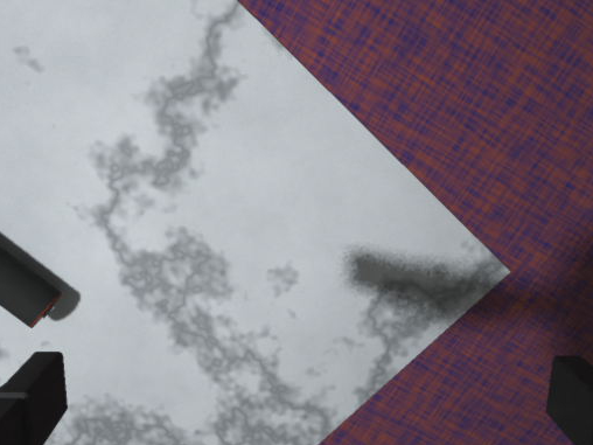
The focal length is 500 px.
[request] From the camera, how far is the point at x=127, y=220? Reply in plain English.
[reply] Somewhere near 9.5 in.
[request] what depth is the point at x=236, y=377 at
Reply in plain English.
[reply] It's 10.5 in away.
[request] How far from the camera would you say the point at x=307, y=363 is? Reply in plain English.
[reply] Looks like 10.5 in.
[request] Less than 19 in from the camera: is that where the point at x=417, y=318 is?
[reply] Yes
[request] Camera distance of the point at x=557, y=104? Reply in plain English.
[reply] Close to 9.4 in.
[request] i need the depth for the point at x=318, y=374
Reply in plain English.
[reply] I'd say 10.6 in.
